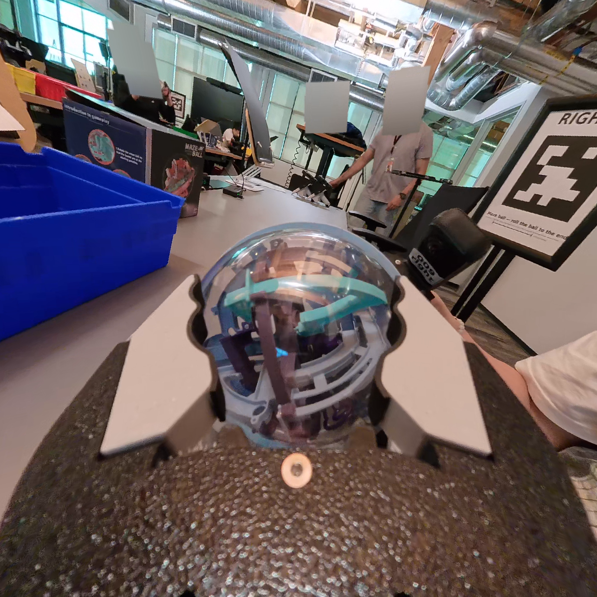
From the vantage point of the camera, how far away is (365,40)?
4.36 metres

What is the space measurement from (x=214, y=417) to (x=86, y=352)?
215 mm

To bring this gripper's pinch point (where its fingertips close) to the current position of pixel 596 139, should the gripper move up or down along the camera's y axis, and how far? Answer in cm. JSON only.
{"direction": "up", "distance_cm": 29.1}

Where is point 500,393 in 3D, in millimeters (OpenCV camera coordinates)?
(56, 26, 70)

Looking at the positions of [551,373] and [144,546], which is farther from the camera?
[551,373]

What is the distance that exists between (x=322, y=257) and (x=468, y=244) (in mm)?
116

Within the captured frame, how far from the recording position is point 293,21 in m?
4.44

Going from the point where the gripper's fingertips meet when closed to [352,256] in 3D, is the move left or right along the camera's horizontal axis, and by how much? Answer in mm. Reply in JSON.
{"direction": "right", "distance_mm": 32}

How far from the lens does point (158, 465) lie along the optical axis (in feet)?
0.18

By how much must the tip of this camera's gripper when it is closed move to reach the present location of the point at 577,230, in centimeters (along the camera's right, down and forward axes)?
(54.4, -11.8, 33.5)

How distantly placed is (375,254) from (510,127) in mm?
4597

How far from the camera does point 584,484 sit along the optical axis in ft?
0.81

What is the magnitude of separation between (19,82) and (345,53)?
517.9 centimetres

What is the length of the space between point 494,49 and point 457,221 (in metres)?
3.88

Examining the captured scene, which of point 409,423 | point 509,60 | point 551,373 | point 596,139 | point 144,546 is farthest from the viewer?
point 509,60

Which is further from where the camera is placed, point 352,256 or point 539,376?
point 539,376

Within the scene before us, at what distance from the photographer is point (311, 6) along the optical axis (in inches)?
170.97

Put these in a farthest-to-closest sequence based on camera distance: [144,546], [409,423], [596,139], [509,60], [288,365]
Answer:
1. [509,60]
2. [596,139]
3. [288,365]
4. [409,423]
5. [144,546]

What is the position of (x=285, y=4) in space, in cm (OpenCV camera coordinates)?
(-24.2, -552.2, 470.0)

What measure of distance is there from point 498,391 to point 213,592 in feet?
0.26

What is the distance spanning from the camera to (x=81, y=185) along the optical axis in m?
0.36

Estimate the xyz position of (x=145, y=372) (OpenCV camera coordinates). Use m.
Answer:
(-0.046, 0.022, 0.075)

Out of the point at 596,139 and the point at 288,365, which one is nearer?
the point at 288,365

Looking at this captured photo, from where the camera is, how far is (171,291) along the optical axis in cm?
32.8

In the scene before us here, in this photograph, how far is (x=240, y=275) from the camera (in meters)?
0.14

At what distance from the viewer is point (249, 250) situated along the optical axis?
0.15 metres

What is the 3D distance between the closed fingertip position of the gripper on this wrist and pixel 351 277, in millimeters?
32
